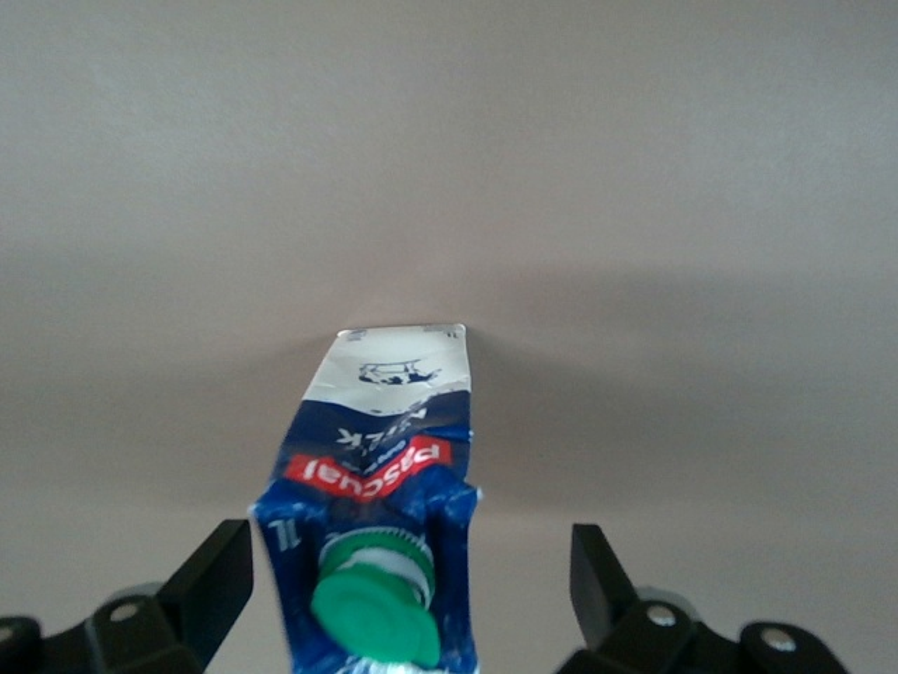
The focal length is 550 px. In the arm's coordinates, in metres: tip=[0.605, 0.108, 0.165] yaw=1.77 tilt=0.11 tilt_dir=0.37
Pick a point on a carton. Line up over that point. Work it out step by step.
Carton: at (382, 457)
Spot straight below the gripper: (416, 536)
Error right in the image ~ -0.011 m
Error up in the image ~ 0.022 m
Image right, in the arm's axes = (cos(yaw), sin(yaw)) = (cos(1.77), sin(1.77)) = (-0.198, 0.980)
Image up, in the arm's axes = (-sin(yaw), cos(yaw)) = (-0.980, -0.198)
Move = error right * image right + error up * image up = -0.011 * (-0.198, 0.980) + 0.022 * (-0.980, -0.198) = (-0.019, -0.015) m
Goal = tip + move = (0.605, 0.108) + (-0.019, -0.015) = (0.586, 0.093) m
Length of the move = sqrt((-0.019)**2 + (-0.015)**2) = 0.024 m
Lined up to begin with (within 0.02 m)? 0.024 >= 0.02, so no
